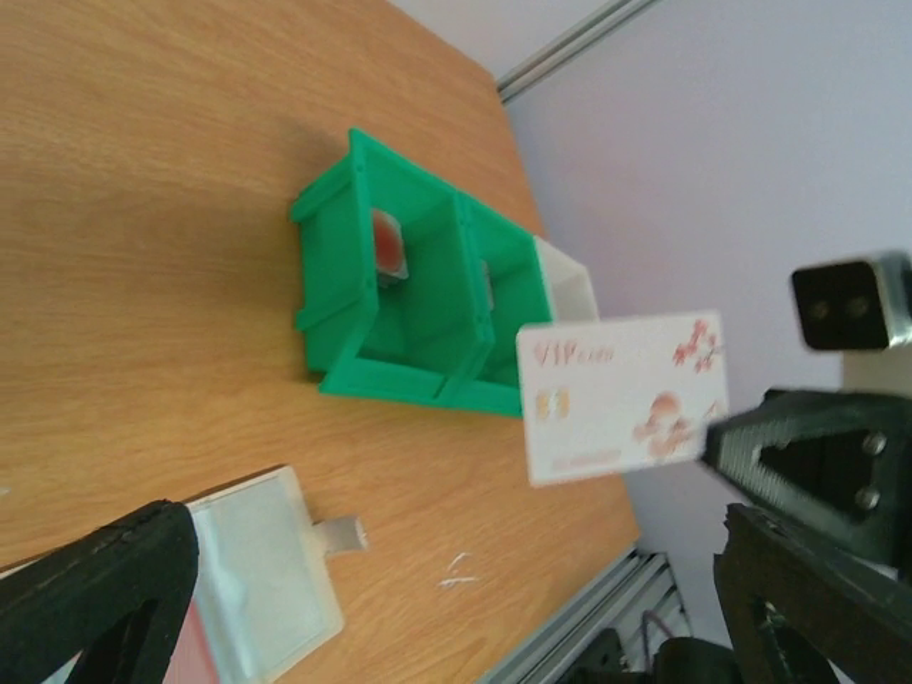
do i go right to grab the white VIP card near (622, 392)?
yep
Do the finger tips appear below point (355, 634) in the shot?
nope
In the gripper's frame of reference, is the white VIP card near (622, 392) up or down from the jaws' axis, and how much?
3.2 centimeters down
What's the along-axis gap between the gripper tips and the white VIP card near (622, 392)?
10.0 centimeters
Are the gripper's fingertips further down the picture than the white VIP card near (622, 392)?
yep
